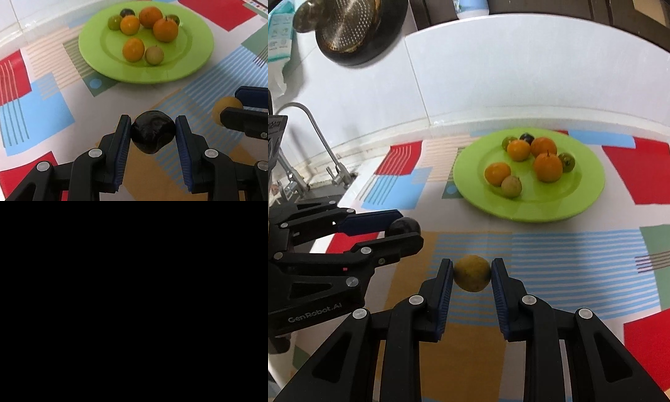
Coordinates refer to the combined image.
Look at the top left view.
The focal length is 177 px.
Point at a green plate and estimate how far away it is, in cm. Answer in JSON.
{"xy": [192, 55], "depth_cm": 25.6}
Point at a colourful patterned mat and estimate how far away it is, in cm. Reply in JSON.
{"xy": [212, 6], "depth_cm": 39.7}
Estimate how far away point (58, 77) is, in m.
0.23
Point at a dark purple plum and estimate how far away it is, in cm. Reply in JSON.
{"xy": [153, 135], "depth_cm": 10.7}
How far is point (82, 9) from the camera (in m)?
0.30
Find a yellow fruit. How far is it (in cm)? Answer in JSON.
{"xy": [224, 104], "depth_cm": 13.5}
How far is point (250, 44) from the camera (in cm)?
30.6
